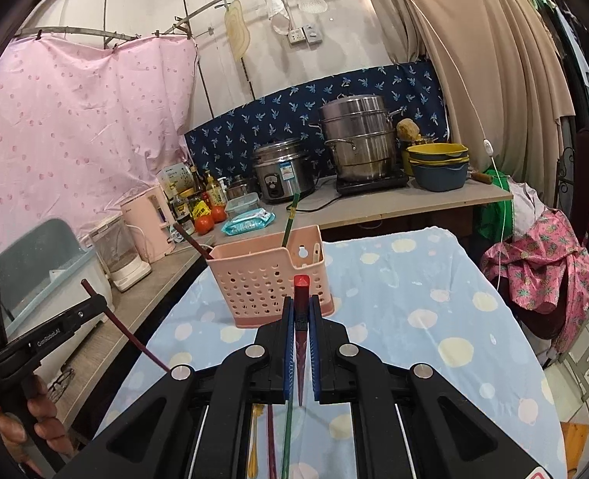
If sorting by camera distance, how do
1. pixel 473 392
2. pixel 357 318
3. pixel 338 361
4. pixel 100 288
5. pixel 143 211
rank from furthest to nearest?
pixel 143 211 > pixel 100 288 > pixel 357 318 > pixel 473 392 > pixel 338 361

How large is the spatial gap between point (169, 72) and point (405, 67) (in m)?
1.28

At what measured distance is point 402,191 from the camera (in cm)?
80.6

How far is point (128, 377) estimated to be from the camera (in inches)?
13.28

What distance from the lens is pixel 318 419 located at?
23.0 centimetres

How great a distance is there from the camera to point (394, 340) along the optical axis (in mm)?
307

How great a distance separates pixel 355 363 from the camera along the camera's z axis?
0.07m

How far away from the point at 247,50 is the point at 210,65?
25.2cm

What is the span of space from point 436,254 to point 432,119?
2.679ft

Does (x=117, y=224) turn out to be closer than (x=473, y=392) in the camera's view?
No

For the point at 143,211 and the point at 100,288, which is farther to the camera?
the point at 143,211

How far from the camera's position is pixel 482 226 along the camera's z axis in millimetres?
735

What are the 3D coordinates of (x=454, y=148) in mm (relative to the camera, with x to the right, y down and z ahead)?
(611, -355, 726)

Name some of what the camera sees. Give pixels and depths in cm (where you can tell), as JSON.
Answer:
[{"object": "red chopstick", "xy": [301, 291], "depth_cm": 11.2}, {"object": "gold spoon", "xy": [254, 442]}]

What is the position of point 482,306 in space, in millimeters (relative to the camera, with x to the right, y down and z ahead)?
(309, 108, 293)

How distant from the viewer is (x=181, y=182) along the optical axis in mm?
1237

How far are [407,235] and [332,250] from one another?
202 millimetres

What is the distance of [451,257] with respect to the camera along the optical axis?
433 mm
